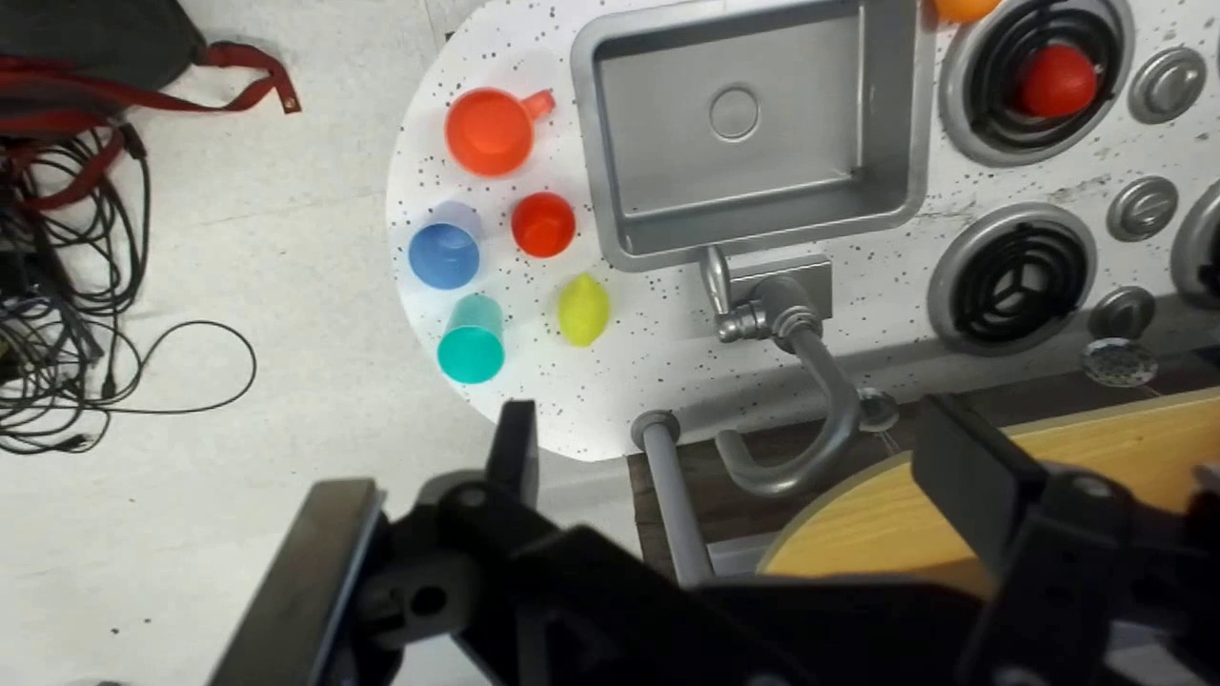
Set the gripper width for the orange cup @ (489, 122): how wide is it (millimeters)?
Answer:
57 mm
how wide the blue cup @ (442, 253) is (millimeters)?
Answer:
46 mm
how wide would u say the teal cup @ (472, 341) is
[millimeters]
Answer:
42 mm
